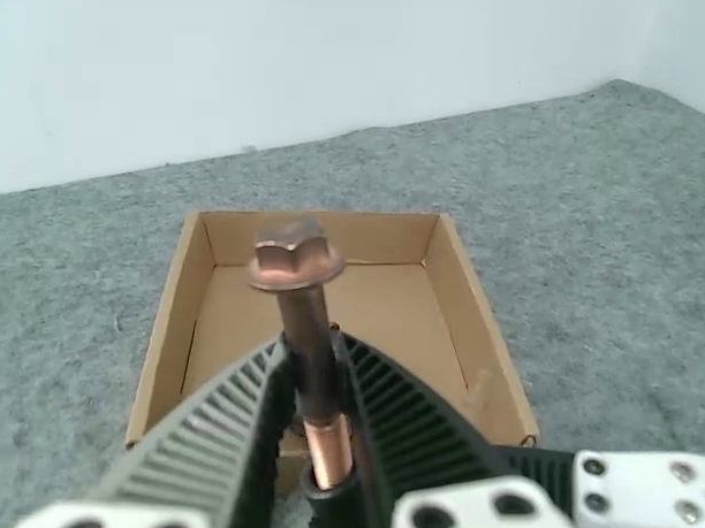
Operator: Identify whichever of point x=5, y=97 and point x=321, y=319 lies farther from the camera.
Robot: Point x=5, y=97, I'd say.
Operator: I'd like to know which is nearer the camera: the bolt at x=303, y=301 or point x=453, y=443.
Robot: Point x=453, y=443 is closest.
Operator: Give the 3D distance separating the bolt at x=303, y=301 and point x=318, y=137. [centimeters]
Robot: It's about 51.3 cm.
Operator: What is the distance between the camera and point x=609, y=60 in centimeters?
Robot: 72.2 cm.
Operator: Looking at this photo, what's the depth of point x=343, y=353 in centimeters?
Robot: That's 11.7 cm.
Operator: Tell me the distance from the camera to point x=210, y=129. [centimeters]
Robot: I'd say 54.2 cm.
Operator: What depth would a depth sensor at the camera report for point x=318, y=137 in centimeters?
Robot: Around 60.1 cm.
Operator: What distance is there between point x=5, y=97 and point x=343, y=353 in centimeters?
Robot: It's about 47.3 cm.
